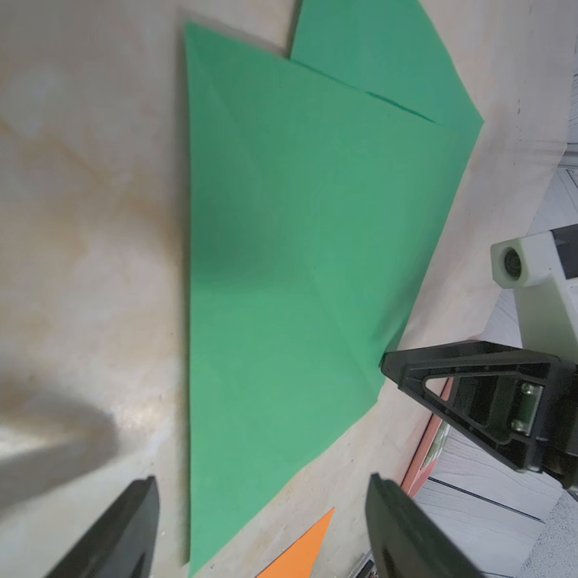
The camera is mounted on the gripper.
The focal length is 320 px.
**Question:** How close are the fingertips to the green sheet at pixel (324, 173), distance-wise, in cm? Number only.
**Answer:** 10.2

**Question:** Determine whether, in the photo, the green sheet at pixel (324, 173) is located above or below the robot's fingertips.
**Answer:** above

